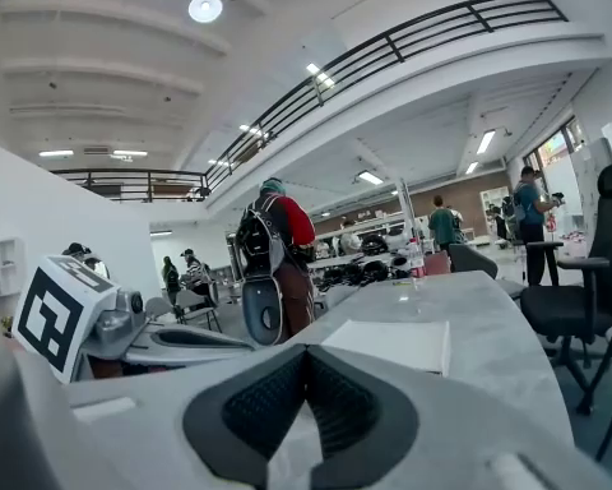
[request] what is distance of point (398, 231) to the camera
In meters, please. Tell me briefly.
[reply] 2.20 meters or so.
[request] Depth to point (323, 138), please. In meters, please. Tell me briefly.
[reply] The depth is 2.50 meters.
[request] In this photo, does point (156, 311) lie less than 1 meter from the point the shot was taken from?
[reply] no
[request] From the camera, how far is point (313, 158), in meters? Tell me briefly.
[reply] Approximately 3.00 meters.
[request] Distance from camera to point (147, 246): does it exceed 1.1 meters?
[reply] yes
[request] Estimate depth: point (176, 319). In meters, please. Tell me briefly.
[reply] I'd estimate 2.35 meters.
